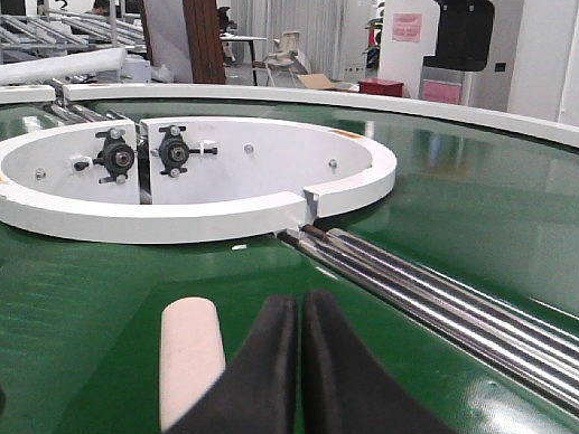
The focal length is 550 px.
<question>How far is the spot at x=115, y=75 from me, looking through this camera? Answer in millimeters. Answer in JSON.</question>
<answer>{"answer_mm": 2030}</answer>
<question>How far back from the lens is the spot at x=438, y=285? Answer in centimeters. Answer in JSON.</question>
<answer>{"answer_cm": 56.8}</answer>
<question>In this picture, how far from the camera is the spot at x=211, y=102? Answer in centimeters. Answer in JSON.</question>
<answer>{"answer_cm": 170.9}</answer>
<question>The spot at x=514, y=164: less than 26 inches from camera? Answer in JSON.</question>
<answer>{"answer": false}</answer>
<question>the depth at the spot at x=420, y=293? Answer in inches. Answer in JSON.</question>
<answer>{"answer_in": 21.5}</answer>
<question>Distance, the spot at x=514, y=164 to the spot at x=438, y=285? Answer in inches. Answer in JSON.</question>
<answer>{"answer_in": 23.4}</answer>
